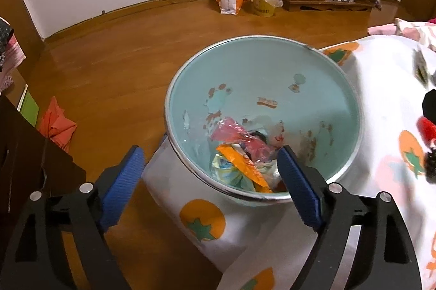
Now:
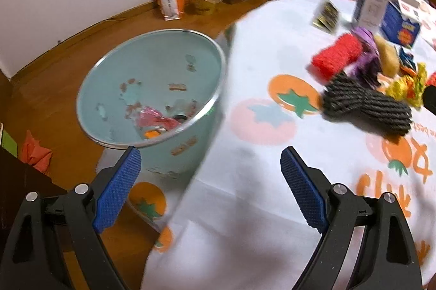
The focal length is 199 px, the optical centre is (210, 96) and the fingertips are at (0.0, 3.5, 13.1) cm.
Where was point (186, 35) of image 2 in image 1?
[306, 52]
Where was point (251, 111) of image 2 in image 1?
[390, 169]
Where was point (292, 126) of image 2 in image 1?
[413, 187]
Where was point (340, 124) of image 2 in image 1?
[432, 185]
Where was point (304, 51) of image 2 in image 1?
[413, 105]
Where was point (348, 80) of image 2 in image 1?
out of view
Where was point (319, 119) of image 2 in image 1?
[424, 180]
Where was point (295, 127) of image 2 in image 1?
[415, 188]
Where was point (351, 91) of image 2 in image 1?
out of view
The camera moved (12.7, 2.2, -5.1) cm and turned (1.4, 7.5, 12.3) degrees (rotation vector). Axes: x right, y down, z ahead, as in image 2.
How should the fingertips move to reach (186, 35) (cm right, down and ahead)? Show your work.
Same point in image 1: (306, 52)
Lens distortion: too large to triangulate
Depth ≈ 31.9 cm
Right of the camera ≈ -4.0 cm
Down from the camera ≈ -10.1 cm
Offset = (right, down, depth) − fingertips = (-4.0, -10.1, 31.9) − (0.0, 3.5, 13.1) = (-4.0, -13.6, 18.8) cm
Between the fingers? no
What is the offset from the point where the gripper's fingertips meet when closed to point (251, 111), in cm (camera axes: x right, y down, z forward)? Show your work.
Same point in image 1: (390, 169)
Lens distortion: too large to triangulate
Depth ≈ 19.4 cm
Right of the camera = (x − centre x) × depth / focal length = (251 − 210) × 19.4 / 199 = 4.0 cm
Down from the camera = (y − centre y) × depth / focal length = (111 − 96) × 19.4 / 199 = 1.5 cm
Offset = (right, down, depth) − fingertips = (4.0, 1.5, 19.4) − (0.0, 3.5, 13.1) = (4.0, -2.0, 6.3) cm
Between the fingers? no
